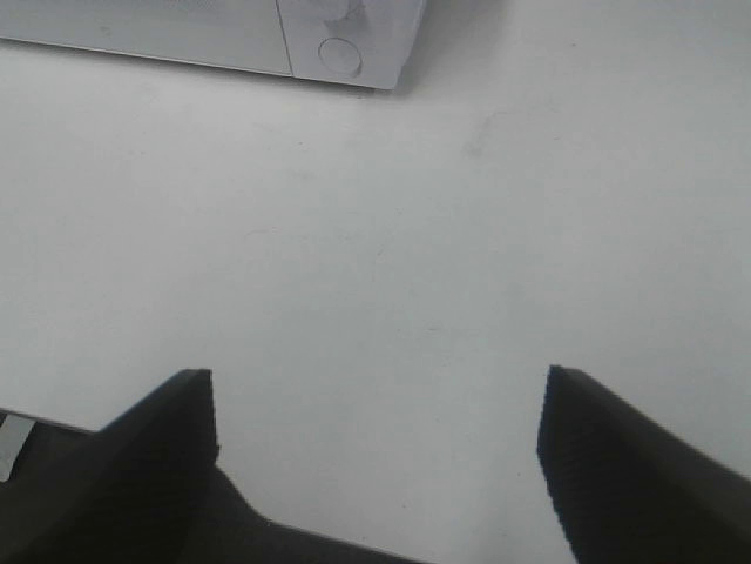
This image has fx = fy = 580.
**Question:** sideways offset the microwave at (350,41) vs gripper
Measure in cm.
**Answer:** 1.2 cm to the left

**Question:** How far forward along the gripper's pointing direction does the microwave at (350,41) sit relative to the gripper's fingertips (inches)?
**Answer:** 15.7 in

